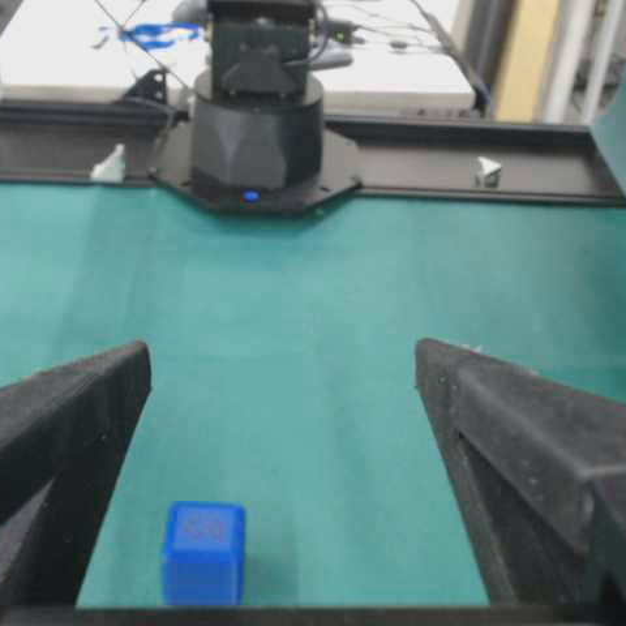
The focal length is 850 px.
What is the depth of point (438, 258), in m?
0.702
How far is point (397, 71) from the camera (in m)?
1.070
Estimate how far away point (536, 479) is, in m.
0.100
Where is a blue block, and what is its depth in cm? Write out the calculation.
Position in the image: (202, 554)
Endpoints: (162, 554), (244, 554)
Size in pixels = 244 − 162 = 82 px
True size ≈ 4.0 cm
Distance = focal length × true size / size in pixels = 850 × 4.0 / 82 = 41.5 cm
